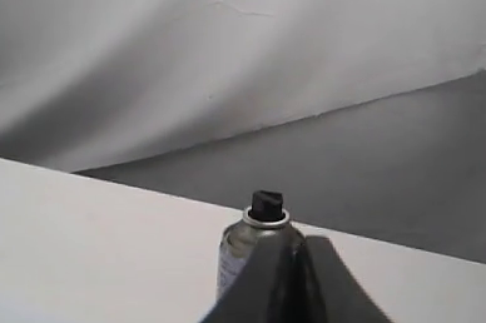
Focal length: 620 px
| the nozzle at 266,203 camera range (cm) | 41.2 |
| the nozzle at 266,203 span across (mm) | 22 |
